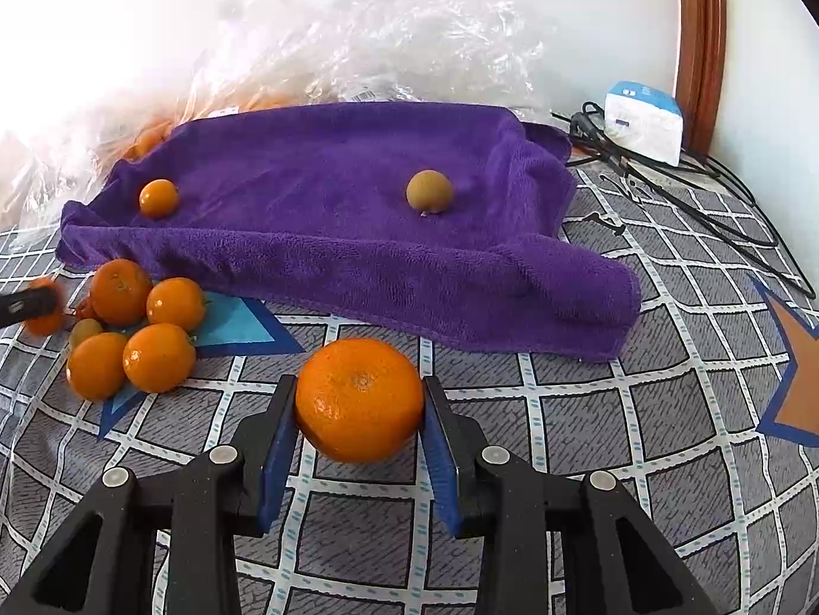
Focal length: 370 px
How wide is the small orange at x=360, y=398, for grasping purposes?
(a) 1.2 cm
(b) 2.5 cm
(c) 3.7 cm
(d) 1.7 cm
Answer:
(c) 3.7 cm
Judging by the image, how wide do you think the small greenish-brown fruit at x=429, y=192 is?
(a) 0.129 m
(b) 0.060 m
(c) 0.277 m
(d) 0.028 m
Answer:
(d) 0.028 m
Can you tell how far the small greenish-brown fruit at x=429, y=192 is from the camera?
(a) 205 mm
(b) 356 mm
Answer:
(a) 205 mm
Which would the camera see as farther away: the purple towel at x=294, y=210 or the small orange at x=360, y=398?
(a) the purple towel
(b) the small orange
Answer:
(a) the purple towel
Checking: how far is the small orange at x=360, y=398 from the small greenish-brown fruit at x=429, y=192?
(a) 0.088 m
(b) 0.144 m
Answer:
(b) 0.144 m
